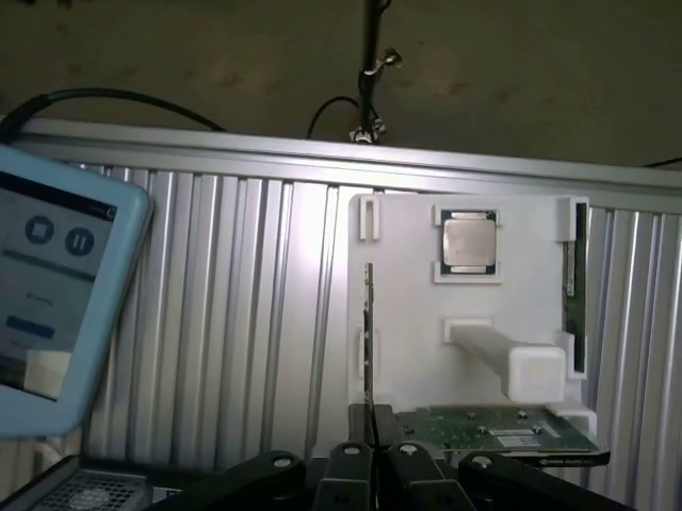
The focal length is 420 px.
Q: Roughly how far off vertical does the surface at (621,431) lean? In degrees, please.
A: 90
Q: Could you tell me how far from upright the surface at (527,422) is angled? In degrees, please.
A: 6
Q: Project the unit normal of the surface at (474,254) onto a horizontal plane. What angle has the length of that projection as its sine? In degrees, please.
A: 2
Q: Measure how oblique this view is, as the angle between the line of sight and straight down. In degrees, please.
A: 2
